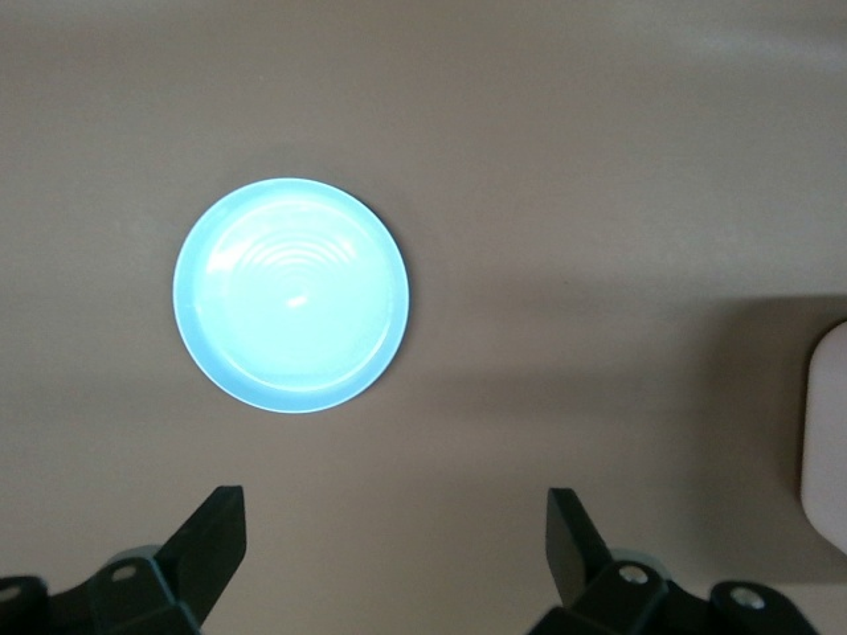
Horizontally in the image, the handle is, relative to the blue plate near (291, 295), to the right.
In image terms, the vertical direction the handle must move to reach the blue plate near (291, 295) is up.
